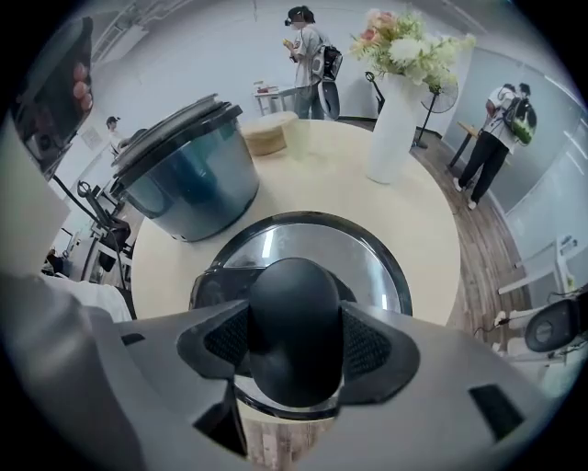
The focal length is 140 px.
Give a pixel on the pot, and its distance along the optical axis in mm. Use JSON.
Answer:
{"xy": [188, 170], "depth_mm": 142}

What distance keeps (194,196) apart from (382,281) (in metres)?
0.27

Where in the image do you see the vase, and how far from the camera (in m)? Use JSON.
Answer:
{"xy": [395, 120], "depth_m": 0.174}

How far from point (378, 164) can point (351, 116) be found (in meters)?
3.12

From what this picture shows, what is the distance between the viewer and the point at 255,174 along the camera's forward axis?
0.916 feet

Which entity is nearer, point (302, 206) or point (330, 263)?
point (330, 263)

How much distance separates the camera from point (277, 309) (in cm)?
9.2

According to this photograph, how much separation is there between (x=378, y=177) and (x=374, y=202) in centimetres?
7.1

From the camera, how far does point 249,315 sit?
9.5cm

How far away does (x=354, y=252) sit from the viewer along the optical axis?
0.476 ft

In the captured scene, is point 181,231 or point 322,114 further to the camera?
point 322,114

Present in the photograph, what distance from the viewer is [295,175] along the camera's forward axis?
318 millimetres

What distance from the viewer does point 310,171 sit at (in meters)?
0.32

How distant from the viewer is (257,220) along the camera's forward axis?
0.25m

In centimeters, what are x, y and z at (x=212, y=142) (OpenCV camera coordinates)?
(-11.2, -12.3, 14.7)

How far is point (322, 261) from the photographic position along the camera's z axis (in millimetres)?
149

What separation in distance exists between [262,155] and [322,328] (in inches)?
18.28

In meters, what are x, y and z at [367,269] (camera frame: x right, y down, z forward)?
(0.078, 0.039, 0.139)

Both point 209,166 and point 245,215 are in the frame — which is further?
point 245,215
